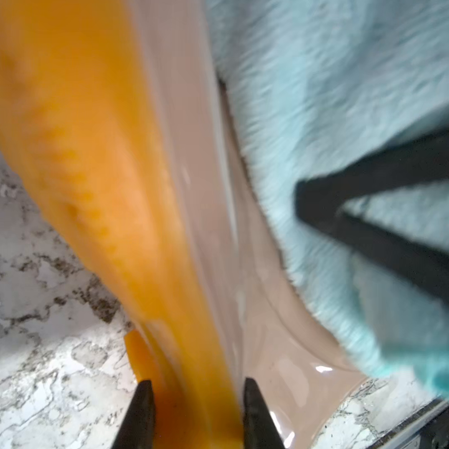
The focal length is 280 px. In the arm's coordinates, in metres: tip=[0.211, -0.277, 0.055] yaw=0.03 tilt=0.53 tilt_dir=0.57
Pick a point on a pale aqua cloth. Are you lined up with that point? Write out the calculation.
Pale aqua cloth: pixel (370, 84)
Where the gripper would land: (189, 391)
Gap right in the picture ≈ 0.037 m
Gap up in the picture ≈ 0.088 m
Picture right, in the arm's axes = (cos(yaw), sin(yaw)) = (cos(0.03), sin(0.03)) = (1.000, 0.030)
Picture up, in the arm's axes = (-sin(yaw), cos(yaw)) = (-0.030, 1.000)
Move = gap right · picture right + gap up · picture up = 0.037 · (1.000, 0.030) + 0.088 · (-0.030, 1.000) = (0.034, 0.089) m
Goal = tip + move = (0.211, -0.277) + (0.034, 0.089) = (0.245, -0.188) m
Length of the move = √(0.034² + 0.089²) = 0.095 m
Lined up (within 0.02 m)? 0.095 ≥ 0.02, so no
